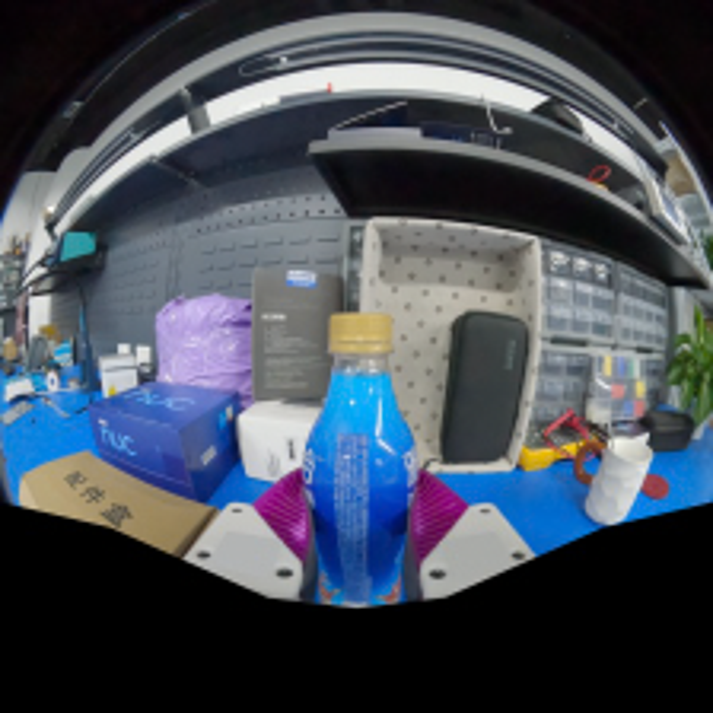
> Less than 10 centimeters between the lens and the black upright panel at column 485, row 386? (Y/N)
N
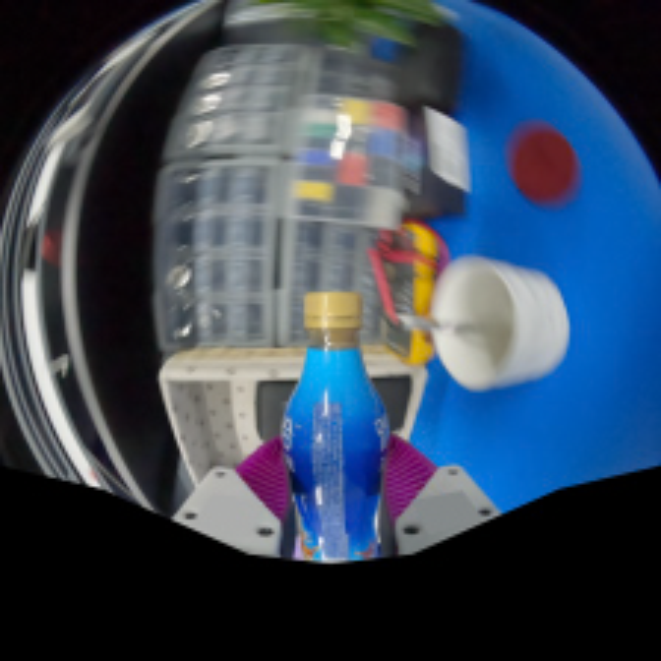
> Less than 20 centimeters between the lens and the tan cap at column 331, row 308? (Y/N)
Y
